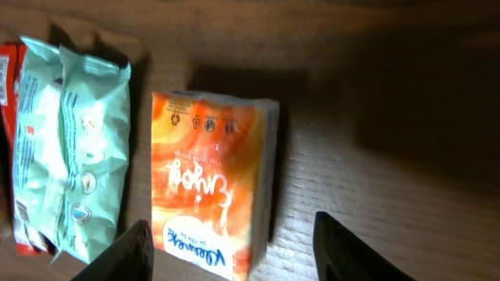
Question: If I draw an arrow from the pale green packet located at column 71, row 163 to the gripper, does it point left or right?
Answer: right

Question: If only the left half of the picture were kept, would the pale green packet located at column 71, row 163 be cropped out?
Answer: no

